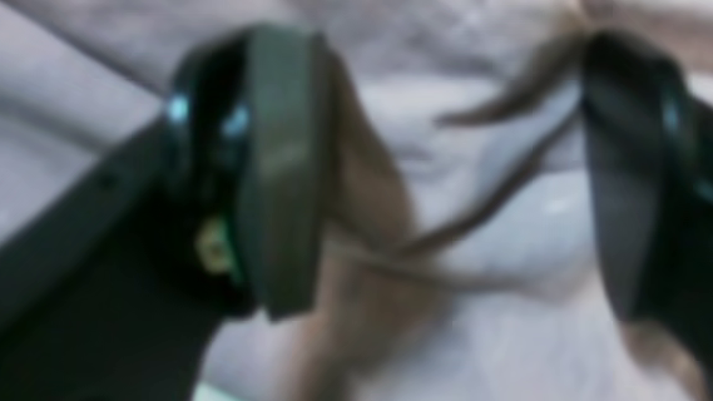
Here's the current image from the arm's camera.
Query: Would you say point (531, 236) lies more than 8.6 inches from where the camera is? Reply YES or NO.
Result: NO.
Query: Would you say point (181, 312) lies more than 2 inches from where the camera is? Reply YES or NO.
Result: YES.
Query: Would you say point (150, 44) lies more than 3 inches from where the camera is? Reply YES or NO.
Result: YES.
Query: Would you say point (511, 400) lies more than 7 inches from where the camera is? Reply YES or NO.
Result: NO.
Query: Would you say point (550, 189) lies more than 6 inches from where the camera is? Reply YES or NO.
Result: NO.
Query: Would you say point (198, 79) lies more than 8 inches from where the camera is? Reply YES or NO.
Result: NO.
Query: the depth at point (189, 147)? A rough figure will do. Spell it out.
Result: Three inches.
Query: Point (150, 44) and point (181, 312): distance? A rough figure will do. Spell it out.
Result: Two inches.
